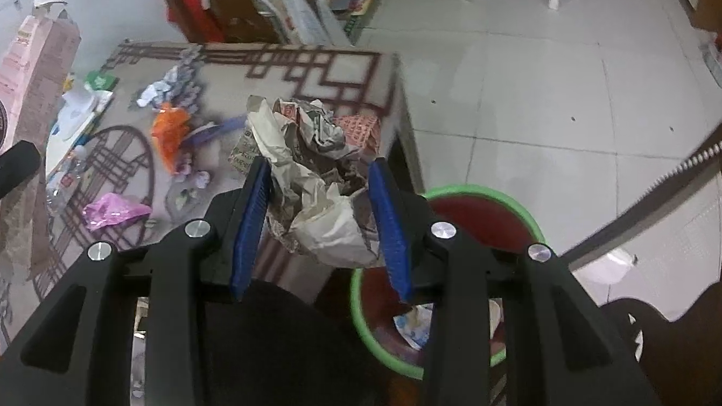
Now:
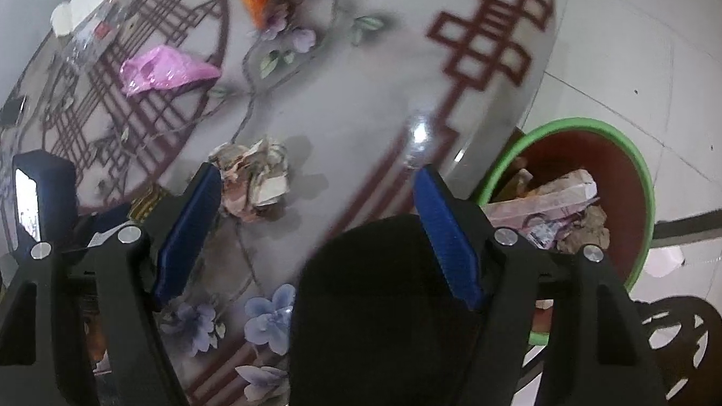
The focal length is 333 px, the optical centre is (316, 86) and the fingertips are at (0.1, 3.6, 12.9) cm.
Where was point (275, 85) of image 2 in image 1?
[186, 214]
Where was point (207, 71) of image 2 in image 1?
[142, 209]
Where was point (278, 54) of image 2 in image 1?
[186, 192]
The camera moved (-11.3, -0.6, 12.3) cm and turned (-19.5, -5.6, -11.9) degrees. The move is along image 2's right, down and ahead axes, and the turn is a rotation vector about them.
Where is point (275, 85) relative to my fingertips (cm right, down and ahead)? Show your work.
Same point in image 1: (186, 214)
Lens distortion: too large to triangulate
Estimated depth ≈ 33.4 cm
Right of the camera = (x - centre x) × depth / focal length = (275 - 316) × 33.4 / 333 = -4.1 cm
Down from the camera = (y - centre y) × depth / focal length = (85 - 86) × 33.4 / 333 = -0.1 cm
Offset = (right, down, depth) - fingertips = (-4.1, -0.1, 33.4) - (0.1, 3.6, 12.9) = (-4.2, -3.7, 20.5) cm
Between the fingers? no
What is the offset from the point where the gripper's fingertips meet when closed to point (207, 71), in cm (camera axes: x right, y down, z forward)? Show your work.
Same point in image 1: (142, 209)
Lens distortion: too large to triangulate
Estimated depth ≈ 35.2 cm
Right of the camera ≈ -12.0 cm
Down from the camera ≈ -1.6 cm
Offset = (right, down, depth) - fingertips = (-12.0, -1.6, 35.2) - (0.1, 3.6, 12.9) = (-12.1, -5.2, 22.3) cm
Between the fingers? no
